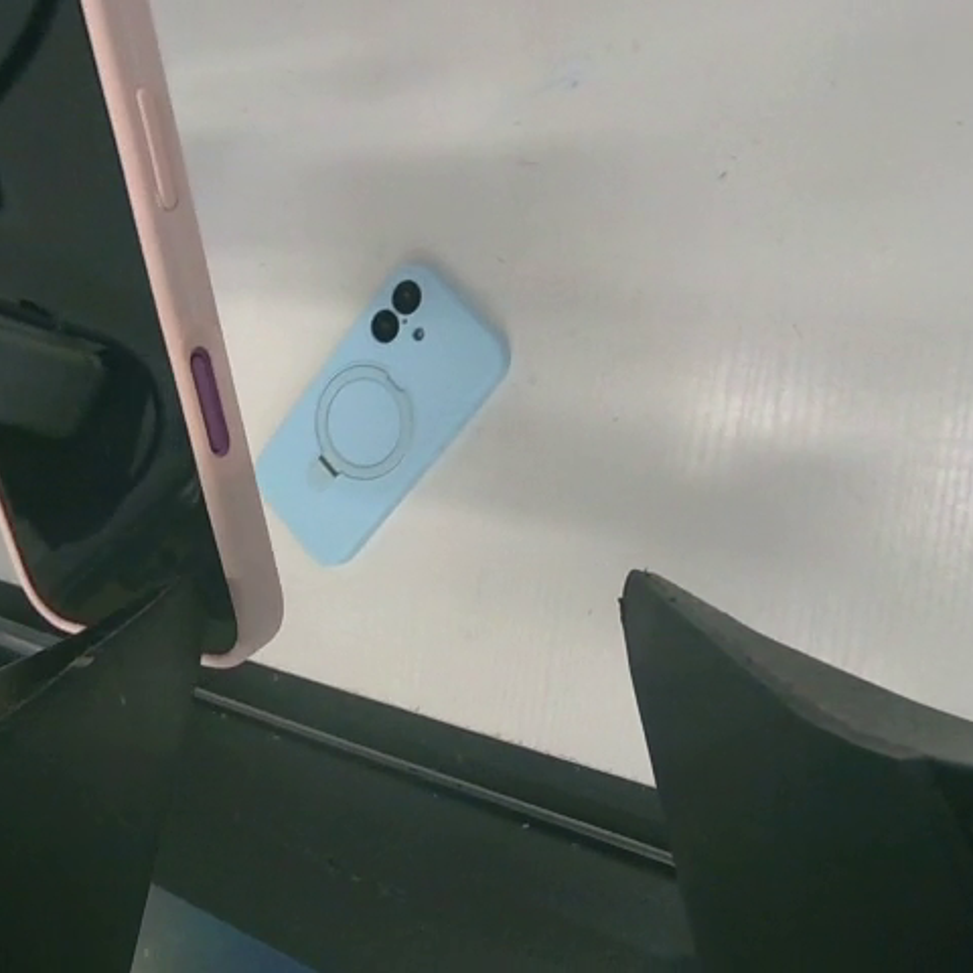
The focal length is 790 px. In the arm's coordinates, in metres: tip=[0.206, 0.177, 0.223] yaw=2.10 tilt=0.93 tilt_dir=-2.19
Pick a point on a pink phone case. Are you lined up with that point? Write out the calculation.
Pink phone case: at (126, 51)
Going straight down, the gripper lands at: (659, 513)
Offset right in the image ~ -0.022 m
Offset up in the image ~ 0.085 m
Image right, in the arm's axes = (cos(yaw), sin(yaw)) = (cos(2.10), sin(2.10)) = (-0.505, 0.863)
Image up, in the arm's axes = (-sin(yaw), cos(yaw)) = (-0.863, -0.505)
Move = offset right * image right + offset up * image up = -0.022 * (-0.505, 0.863) + 0.085 * (-0.863, -0.505) = (-0.062, -0.062) m
Target = tip + move = (0.206, 0.177) + (-0.062, -0.062) = (0.144, 0.115) m
Length of the move = sqrt((-0.062)**2 + (-0.062)**2) = 0.088 m
Lined up (within 0.02 m)? 0.088 >= 0.02, so no
